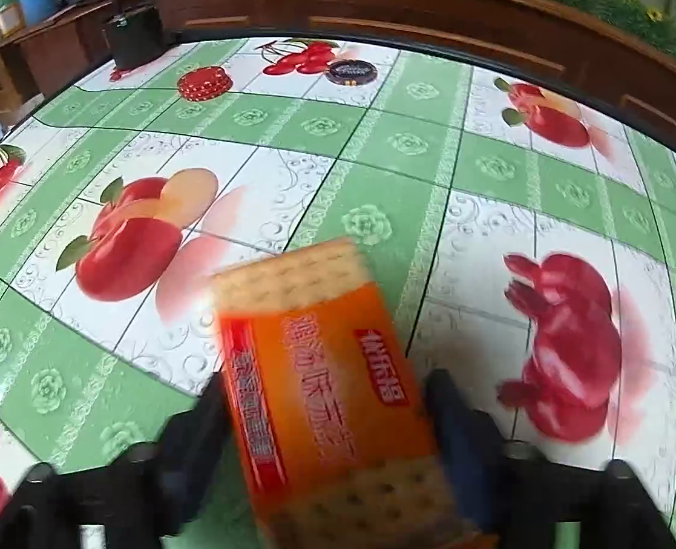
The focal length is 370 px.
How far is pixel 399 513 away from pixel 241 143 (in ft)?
0.634

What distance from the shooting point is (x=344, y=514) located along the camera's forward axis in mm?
81

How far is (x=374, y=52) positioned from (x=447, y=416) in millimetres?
280

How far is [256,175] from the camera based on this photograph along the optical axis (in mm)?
182

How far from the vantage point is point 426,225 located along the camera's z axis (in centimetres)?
16.3

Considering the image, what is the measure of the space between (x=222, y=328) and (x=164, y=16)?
3.990 feet

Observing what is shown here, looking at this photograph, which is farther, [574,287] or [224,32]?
[224,32]

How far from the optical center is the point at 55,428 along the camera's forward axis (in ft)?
0.350

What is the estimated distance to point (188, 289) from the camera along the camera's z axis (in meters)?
0.144

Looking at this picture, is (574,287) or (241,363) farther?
(574,287)

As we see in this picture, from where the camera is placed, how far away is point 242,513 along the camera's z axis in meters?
0.097

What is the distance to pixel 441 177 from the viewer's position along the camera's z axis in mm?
182

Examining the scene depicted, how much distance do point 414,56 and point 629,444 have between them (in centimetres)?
29.6

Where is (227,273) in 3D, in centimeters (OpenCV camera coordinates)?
(-3.9, 0.0, 12.8)

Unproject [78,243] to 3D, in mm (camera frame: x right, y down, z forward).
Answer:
(-134, -17, 160)

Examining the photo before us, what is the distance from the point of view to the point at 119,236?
16.2 centimetres

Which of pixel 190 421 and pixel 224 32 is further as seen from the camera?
pixel 224 32
